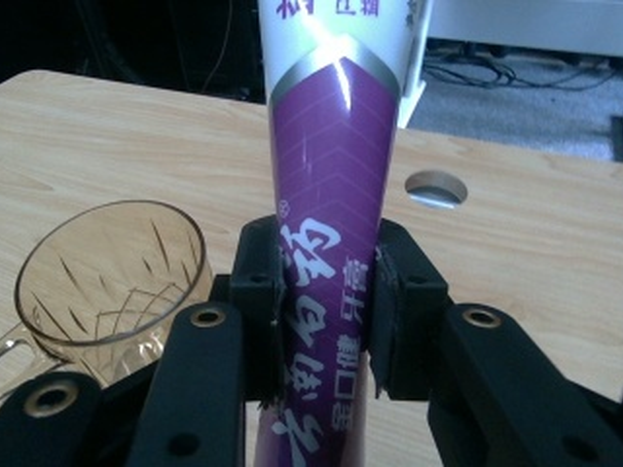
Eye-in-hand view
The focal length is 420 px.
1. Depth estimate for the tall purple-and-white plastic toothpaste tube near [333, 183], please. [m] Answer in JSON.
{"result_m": 0.081}
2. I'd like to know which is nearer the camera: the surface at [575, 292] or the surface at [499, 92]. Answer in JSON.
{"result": "surface at [575, 292]"}
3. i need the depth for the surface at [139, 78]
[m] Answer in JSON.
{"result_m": 1.580}
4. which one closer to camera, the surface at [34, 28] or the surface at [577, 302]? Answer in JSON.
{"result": "surface at [577, 302]"}
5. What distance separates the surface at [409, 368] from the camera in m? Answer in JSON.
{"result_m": 0.080}
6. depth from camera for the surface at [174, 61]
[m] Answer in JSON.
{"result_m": 1.696}
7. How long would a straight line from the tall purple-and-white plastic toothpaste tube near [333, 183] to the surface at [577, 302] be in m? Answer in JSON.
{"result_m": 0.263}
